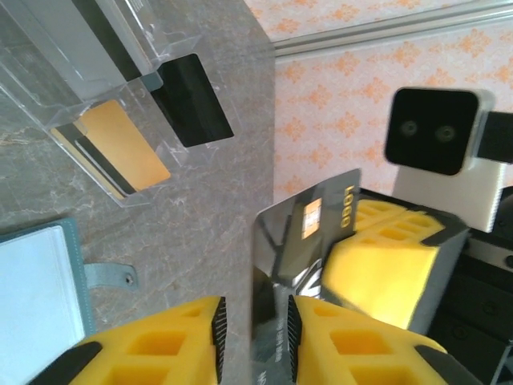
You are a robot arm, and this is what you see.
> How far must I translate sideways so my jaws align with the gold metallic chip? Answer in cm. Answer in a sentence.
The left-right offset of the gold metallic chip with respect to the end effector is 1.6 cm right.
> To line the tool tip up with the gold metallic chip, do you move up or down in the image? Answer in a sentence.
To be aimed dead at the gold metallic chip, I should move in my camera view up.
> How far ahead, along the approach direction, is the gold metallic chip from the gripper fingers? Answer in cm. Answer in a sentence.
Looking down the gripper's axis, the fingertips are behind the gold metallic chip by 1.2 cm.
